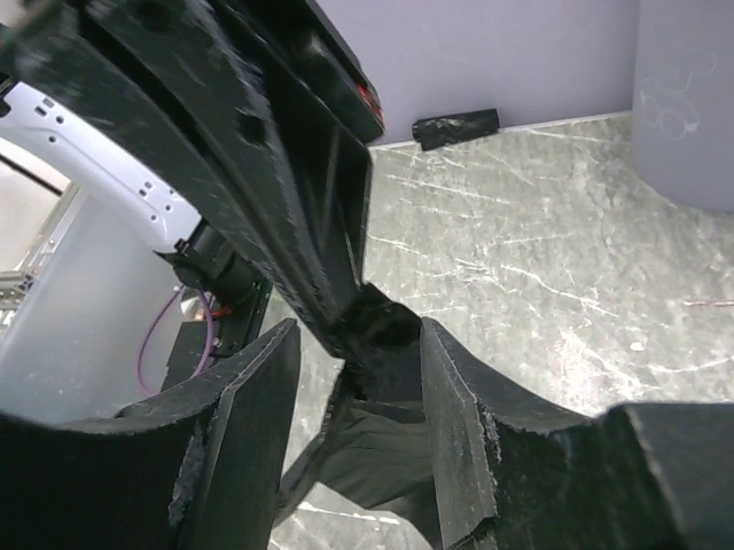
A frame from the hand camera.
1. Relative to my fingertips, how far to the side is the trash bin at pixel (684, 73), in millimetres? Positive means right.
+267
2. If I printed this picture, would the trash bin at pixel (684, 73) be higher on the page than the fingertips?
yes
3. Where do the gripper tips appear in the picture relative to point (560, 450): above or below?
above
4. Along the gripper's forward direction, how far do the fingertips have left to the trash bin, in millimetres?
296
